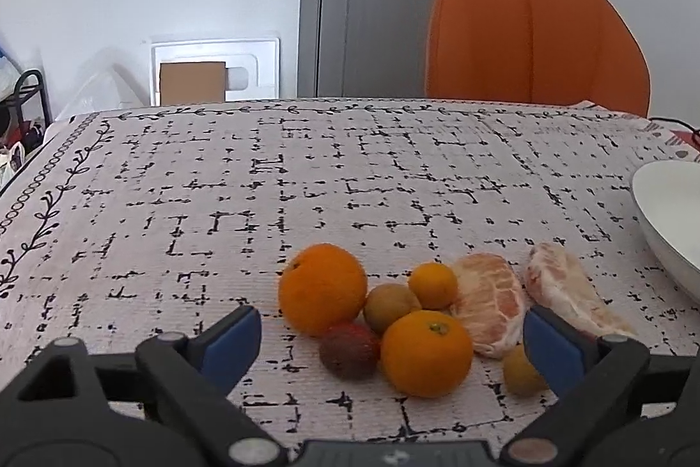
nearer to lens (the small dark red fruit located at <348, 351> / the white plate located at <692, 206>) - The small dark red fruit.
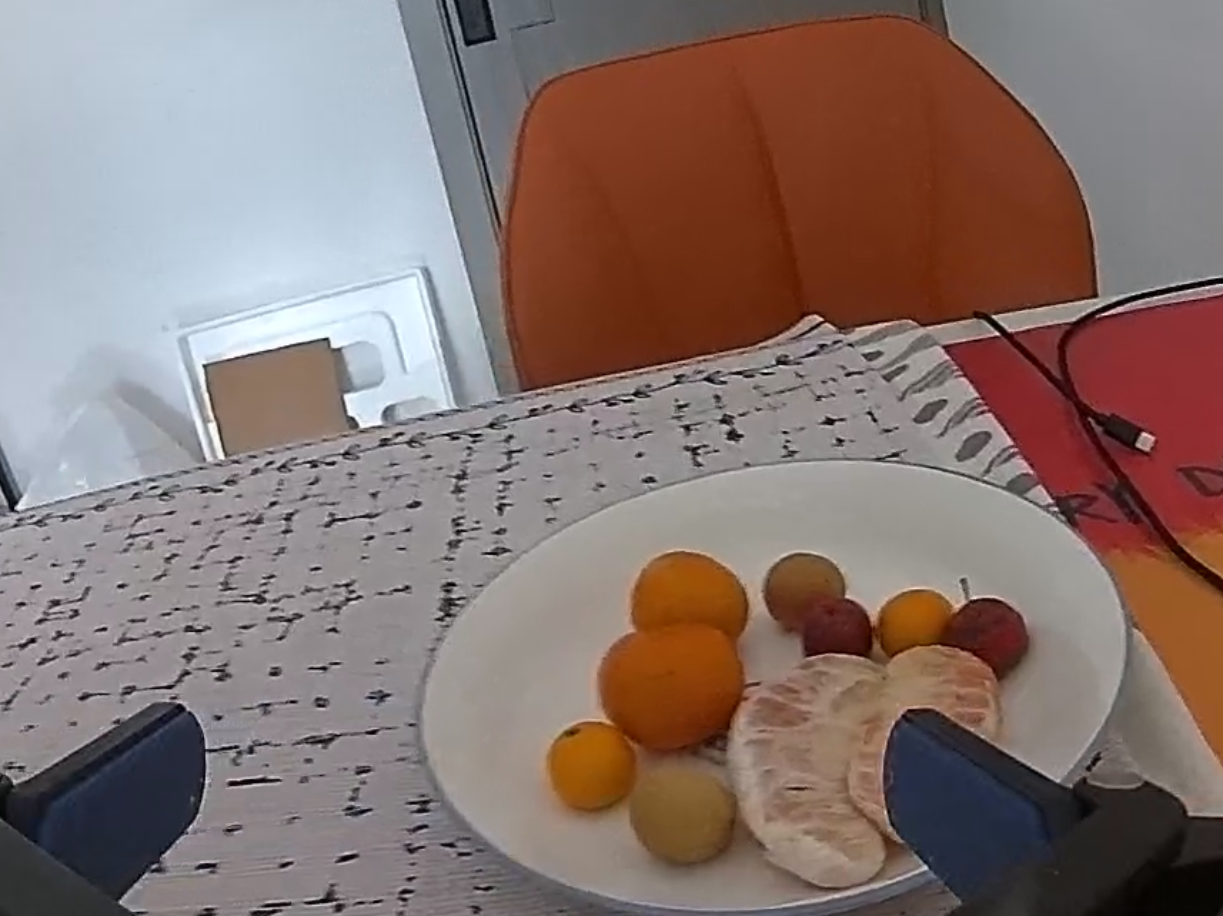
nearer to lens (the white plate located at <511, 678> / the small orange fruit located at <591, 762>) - The small orange fruit.
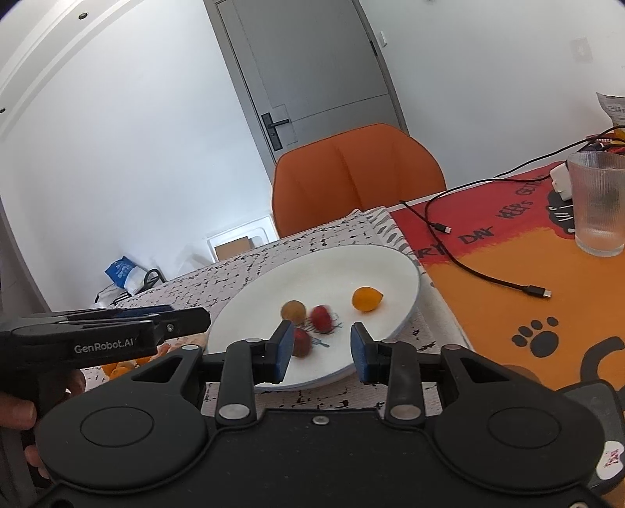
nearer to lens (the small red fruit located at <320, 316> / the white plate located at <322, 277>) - The small red fruit.
